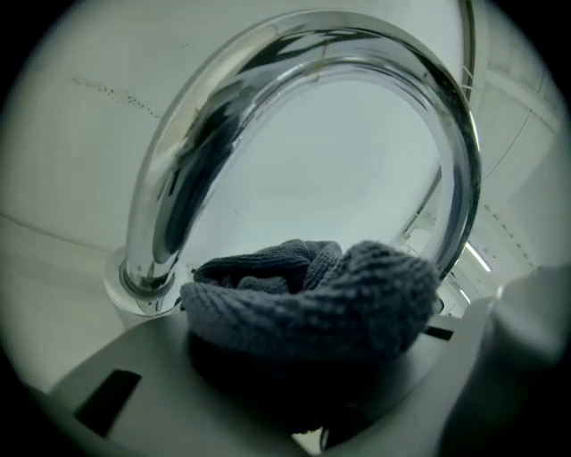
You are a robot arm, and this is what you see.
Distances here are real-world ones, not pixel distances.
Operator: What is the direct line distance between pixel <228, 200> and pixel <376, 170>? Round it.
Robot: 11 in
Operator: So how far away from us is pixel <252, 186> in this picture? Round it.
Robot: 5 in
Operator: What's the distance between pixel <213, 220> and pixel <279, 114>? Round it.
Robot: 4 in
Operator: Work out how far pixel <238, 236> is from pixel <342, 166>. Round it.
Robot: 7 in
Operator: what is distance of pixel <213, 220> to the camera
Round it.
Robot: 5 in
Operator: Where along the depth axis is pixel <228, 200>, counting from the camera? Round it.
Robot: 5 in
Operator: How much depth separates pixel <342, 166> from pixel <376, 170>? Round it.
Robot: 2 in
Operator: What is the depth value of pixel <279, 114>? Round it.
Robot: 4 in
